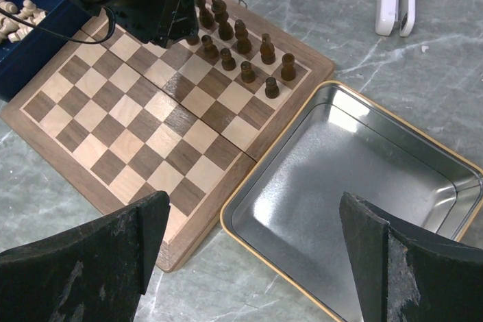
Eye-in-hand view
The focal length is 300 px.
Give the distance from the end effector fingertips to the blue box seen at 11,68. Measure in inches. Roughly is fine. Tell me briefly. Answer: Estimated at 14 inches.
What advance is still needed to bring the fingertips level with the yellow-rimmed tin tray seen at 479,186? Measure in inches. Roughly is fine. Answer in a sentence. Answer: The yellow-rimmed tin tray seen at 479,186 is 3 inches ahead.
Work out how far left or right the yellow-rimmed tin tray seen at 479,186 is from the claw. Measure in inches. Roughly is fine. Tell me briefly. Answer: Around 8 inches to the right.
